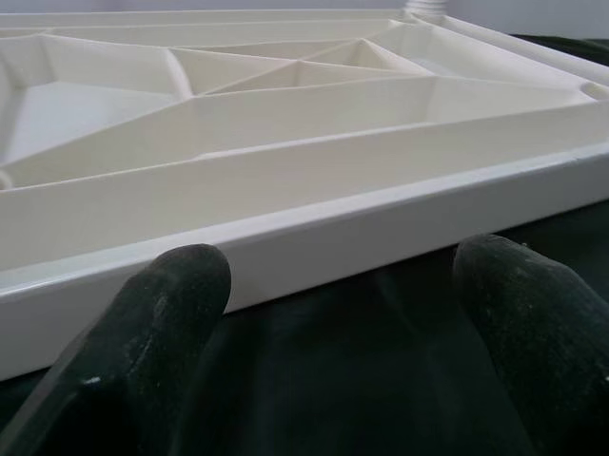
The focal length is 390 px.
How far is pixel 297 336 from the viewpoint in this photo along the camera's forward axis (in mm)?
138

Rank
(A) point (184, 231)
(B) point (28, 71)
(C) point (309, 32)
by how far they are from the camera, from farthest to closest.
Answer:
(C) point (309, 32)
(B) point (28, 71)
(A) point (184, 231)

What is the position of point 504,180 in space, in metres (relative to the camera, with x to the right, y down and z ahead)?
(0.074, -0.018, 0.145)

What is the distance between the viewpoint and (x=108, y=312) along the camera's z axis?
6.3 centimetres

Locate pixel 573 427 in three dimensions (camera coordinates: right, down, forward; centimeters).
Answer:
(4.1, 3.1, 6.1)

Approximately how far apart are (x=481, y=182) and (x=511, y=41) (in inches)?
10.88

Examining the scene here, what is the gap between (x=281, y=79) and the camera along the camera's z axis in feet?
0.822

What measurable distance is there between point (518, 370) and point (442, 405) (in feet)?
0.182

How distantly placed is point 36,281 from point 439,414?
0.118 m

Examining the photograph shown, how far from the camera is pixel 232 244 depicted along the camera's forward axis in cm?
11.1

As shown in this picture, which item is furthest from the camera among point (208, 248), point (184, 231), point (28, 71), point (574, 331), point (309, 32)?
point (309, 32)

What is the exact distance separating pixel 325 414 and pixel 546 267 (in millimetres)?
78

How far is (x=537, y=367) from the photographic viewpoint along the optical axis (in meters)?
0.069

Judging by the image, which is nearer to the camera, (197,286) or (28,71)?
(197,286)

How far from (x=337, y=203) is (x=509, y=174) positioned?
0.071 meters

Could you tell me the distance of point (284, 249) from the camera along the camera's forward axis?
0.120 meters

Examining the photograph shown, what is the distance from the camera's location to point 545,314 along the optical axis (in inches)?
2.65

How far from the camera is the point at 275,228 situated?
0.372 feet

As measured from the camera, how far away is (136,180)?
0.115 metres

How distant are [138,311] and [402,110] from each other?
24.0cm

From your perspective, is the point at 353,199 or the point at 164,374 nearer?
the point at 164,374

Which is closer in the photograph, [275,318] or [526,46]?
[275,318]

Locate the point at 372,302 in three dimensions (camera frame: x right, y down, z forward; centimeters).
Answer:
(2.5, 2.9, 14.8)
